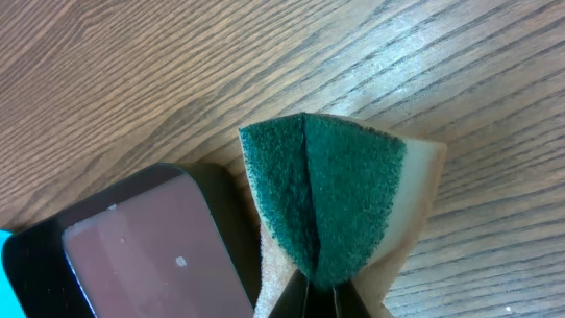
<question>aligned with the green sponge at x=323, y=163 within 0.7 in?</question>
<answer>no</answer>
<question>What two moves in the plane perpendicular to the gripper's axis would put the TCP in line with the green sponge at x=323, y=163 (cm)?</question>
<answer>Shift 0.1 cm right and 3.6 cm up.</answer>
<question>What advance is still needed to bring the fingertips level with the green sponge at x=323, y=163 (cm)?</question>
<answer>It's 0.6 cm.</answer>
